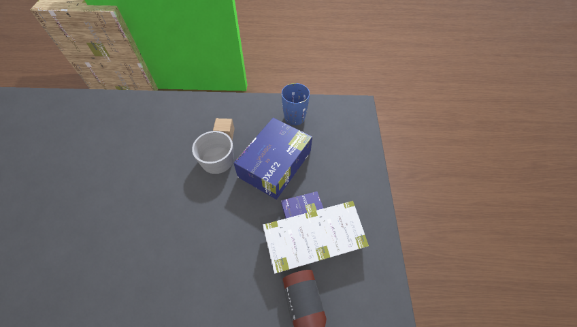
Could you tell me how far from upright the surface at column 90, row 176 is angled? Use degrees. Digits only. 90
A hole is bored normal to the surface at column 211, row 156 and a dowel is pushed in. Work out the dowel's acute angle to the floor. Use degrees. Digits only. 90
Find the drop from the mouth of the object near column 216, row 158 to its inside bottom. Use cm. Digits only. 4.4
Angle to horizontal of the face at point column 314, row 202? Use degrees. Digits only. 0
